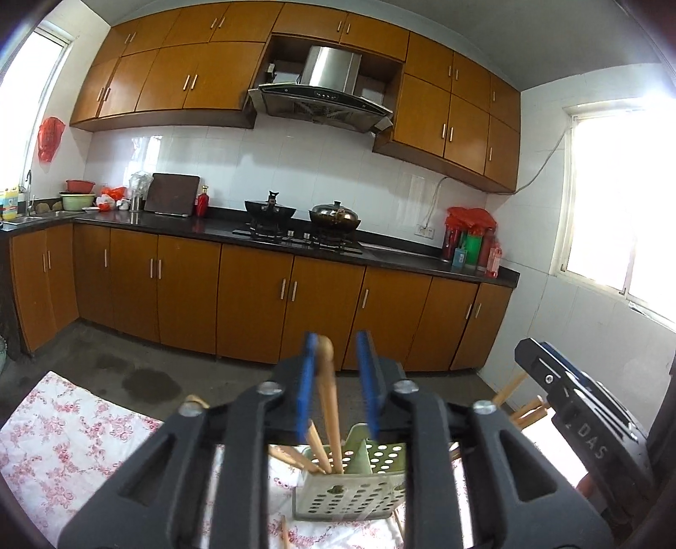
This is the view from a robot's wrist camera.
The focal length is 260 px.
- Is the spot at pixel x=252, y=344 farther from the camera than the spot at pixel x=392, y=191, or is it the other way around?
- the spot at pixel x=392, y=191
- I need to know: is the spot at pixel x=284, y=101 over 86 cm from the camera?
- yep
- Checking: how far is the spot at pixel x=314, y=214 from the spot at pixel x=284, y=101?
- 75 cm
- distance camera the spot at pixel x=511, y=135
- 151 cm
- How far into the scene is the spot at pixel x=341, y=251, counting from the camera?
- 139 cm
